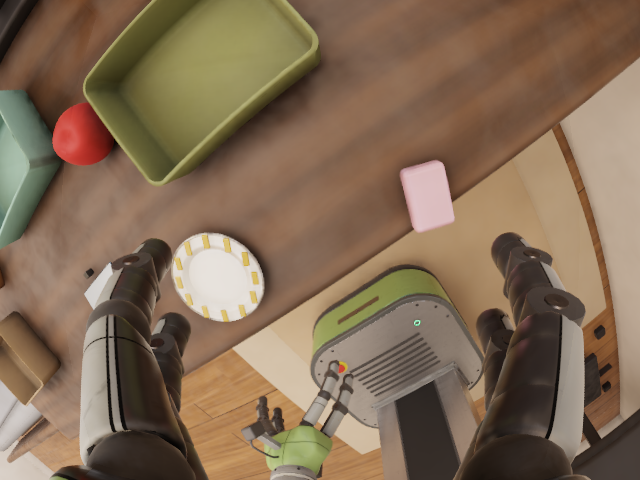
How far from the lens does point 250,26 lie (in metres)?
0.183

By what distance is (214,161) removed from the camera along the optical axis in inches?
8.66

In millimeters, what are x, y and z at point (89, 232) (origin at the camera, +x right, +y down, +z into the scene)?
(-204, -7, 243)

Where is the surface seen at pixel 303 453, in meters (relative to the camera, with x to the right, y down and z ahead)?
(-0.020, 0.264, 0.351)

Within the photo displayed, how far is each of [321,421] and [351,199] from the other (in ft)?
4.569

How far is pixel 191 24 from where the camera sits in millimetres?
182

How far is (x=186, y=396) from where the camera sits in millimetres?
1347

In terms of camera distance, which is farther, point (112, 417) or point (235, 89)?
point (235, 89)

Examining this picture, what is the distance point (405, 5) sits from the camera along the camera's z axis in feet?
0.580

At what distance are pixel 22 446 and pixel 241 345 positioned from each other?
5.213ft

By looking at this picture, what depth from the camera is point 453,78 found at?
0.193 metres

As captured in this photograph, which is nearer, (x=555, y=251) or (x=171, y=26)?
(x=171, y=26)

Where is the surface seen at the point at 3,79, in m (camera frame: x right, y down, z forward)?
(-0.313, -0.158, 0.190)

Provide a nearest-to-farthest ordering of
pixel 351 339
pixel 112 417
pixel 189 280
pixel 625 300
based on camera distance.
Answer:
pixel 112 417 → pixel 189 280 → pixel 351 339 → pixel 625 300

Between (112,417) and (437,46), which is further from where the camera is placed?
(437,46)

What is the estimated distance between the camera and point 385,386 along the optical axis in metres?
0.909

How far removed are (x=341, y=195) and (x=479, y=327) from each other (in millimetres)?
130

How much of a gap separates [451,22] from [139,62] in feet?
0.722

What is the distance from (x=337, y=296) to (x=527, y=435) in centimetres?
106.4

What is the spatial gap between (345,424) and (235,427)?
0.542m

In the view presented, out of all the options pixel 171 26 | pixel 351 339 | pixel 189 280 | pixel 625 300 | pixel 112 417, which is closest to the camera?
pixel 112 417

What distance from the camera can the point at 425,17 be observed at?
17.9 centimetres

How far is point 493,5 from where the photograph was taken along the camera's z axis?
0.559 ft
